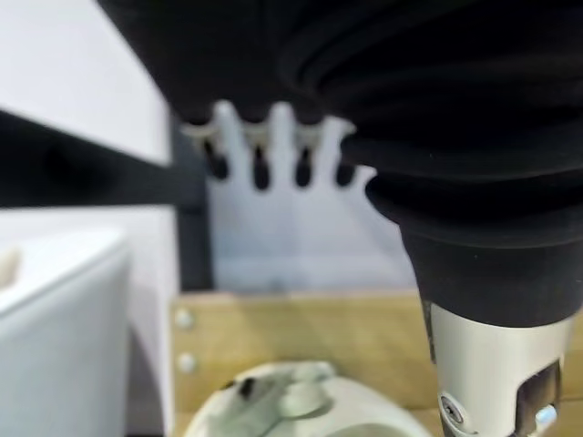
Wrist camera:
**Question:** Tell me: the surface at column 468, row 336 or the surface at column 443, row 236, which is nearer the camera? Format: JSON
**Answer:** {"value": "surface at column 443, row 236"}

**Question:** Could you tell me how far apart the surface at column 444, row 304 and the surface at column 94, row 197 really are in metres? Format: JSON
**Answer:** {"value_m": 0.182}

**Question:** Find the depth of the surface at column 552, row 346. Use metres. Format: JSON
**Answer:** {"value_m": 0.102}

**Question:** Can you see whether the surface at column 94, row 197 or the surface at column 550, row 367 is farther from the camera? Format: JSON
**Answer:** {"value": "surface at column 94, row 197"}

